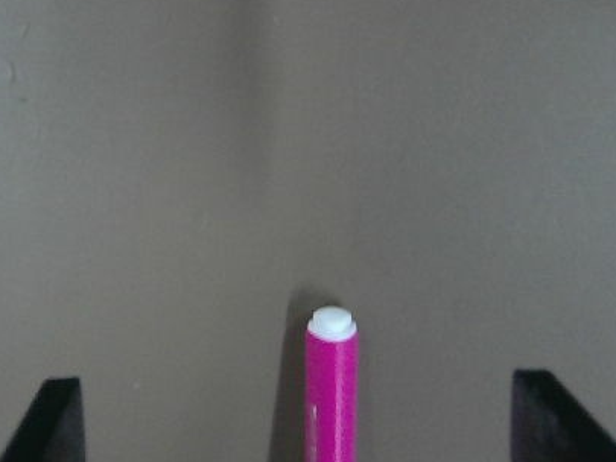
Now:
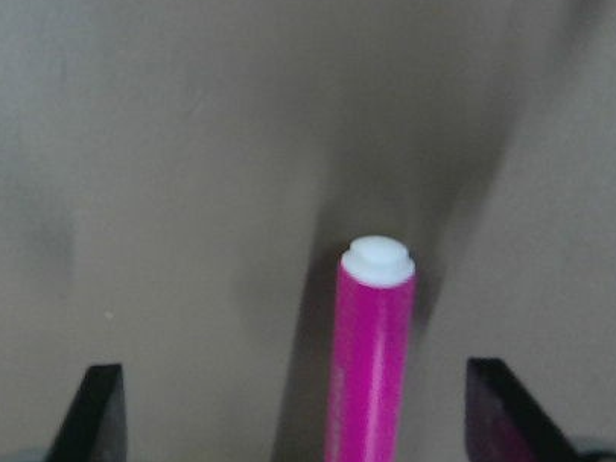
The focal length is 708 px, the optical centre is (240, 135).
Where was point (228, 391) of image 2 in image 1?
[230, 438]
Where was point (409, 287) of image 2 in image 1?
[356, 340]
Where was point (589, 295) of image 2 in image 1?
[474, 337]
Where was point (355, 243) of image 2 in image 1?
[316, 313]
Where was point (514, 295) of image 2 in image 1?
[426, 342]
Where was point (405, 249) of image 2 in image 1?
[350, 314]
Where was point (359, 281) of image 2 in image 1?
[321, 340]
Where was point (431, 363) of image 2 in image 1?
[375, 399]
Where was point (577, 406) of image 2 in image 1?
[478, 421]
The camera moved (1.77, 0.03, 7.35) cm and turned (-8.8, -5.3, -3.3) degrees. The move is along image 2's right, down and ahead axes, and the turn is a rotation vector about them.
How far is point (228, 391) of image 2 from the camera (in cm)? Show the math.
In image 1: (230, 438)
Lens distortion: small
Corrected for the turn = (230, 438) rotated by (8.8, 5.3, 3.3) degrees = (281, 318)
Parallax in y = 318 − 391 = -73 px
Pixels from centre = 318 − 135 = 183 px
Depth = (focal length × move down − pixels from centre × move ahead) / parallax = (708 × 0.03 − 183 × 7.35) / (-73) = (21.24 − 1345.05) / (-73) = -1323.81 / (-73) = 18.1 cm
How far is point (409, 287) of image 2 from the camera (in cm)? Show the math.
In image 1: (356, 340)
Lens distortion: small
Corrected for the turn = (356, 340) rotated by (8.8, 5.3, 3.3) degrees = (411, 237)
Parallax in y = 237 − 287 = -50 px
Pixels from centre = 237 − 135 = 102 px
Depth = (focal length × move down − pixels from centre × move ahead) / parallax = (708 × 0.03 − 102 × 7.35) / (-50) = (21.24 − 749.7) / (-50) = -728.46 / (-50) = 14.6 cm
